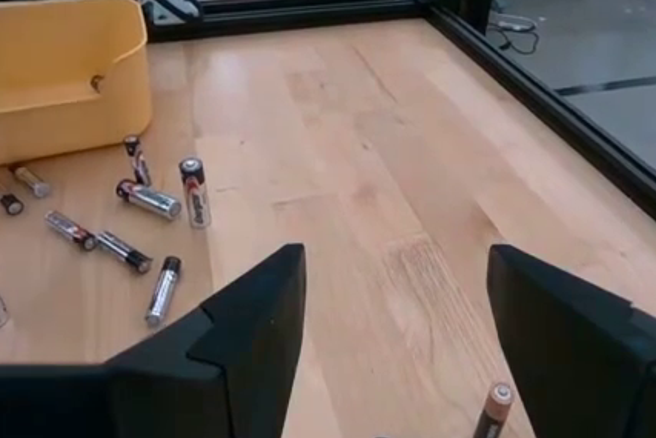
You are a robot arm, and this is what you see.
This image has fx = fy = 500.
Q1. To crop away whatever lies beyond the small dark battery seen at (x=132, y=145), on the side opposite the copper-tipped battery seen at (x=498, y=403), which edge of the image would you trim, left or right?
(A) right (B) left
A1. (B)

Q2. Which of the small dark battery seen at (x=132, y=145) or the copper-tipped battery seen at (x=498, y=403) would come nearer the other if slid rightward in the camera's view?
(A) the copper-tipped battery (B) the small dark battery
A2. (B)

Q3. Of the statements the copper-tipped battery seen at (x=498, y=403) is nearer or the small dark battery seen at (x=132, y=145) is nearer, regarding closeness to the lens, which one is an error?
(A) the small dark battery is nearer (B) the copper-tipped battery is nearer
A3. (A)

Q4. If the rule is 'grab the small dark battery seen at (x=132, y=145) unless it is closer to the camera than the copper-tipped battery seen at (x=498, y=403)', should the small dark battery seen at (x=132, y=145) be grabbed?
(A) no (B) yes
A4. (B)

